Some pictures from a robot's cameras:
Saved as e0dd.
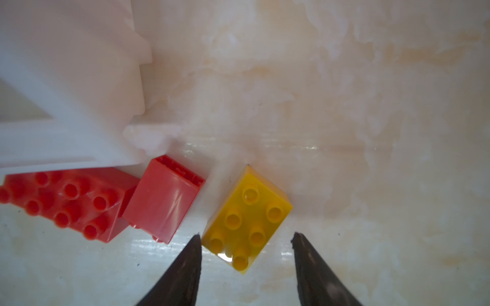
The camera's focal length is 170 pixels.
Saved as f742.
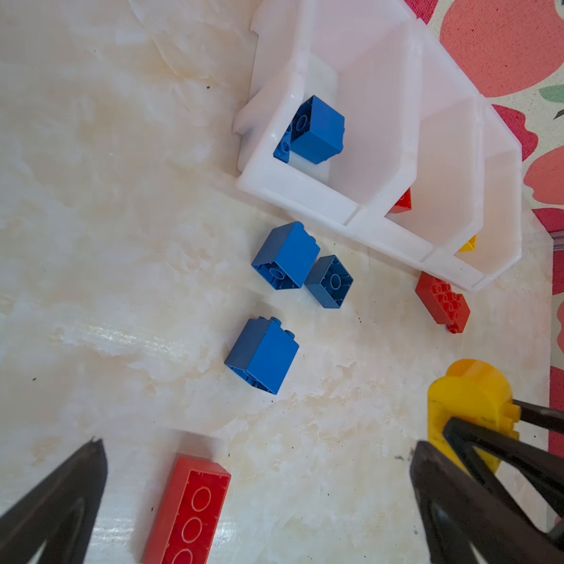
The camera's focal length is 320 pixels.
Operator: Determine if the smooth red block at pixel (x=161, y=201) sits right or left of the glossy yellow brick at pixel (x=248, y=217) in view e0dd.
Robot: left
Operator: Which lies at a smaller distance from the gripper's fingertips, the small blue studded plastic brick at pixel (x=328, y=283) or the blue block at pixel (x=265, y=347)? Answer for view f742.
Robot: blue block
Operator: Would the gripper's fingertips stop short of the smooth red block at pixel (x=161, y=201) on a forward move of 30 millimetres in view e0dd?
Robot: no
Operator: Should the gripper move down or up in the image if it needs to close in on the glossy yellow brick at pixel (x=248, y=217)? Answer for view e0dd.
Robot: up
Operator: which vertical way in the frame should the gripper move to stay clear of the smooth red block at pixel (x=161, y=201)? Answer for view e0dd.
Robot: down
